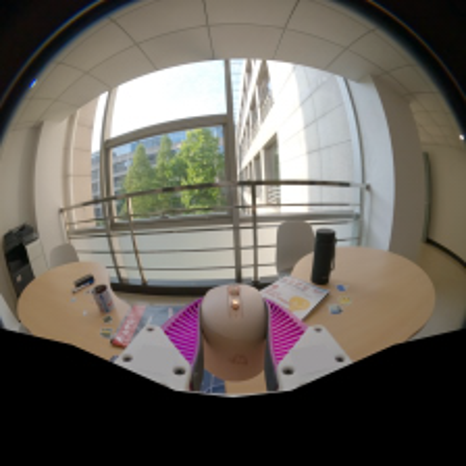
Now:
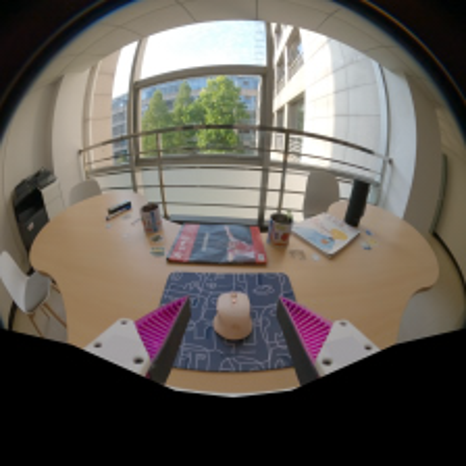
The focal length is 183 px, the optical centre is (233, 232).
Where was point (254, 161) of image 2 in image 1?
[225, 219]
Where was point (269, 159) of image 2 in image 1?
[238, 215]
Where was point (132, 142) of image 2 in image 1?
[106, 206]
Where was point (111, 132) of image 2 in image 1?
[90, 191]
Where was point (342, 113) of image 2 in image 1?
[313, 148]
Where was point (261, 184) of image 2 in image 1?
[233, 242]
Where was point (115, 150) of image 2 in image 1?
[92, 213]
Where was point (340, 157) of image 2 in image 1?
[313, 198]
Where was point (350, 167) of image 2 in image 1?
[326, 206]
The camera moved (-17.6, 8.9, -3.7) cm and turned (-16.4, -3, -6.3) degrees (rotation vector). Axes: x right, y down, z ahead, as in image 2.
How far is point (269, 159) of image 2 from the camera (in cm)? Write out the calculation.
Same point in image 1: (238, 215)
Lens distortion: too large to triangulate
Depth ≈ 172.7 cm
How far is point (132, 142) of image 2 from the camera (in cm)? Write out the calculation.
Same point in image 1: (106, 206)
Lens distortion: too large to triangulate
Depth ≈ 169.0 cm
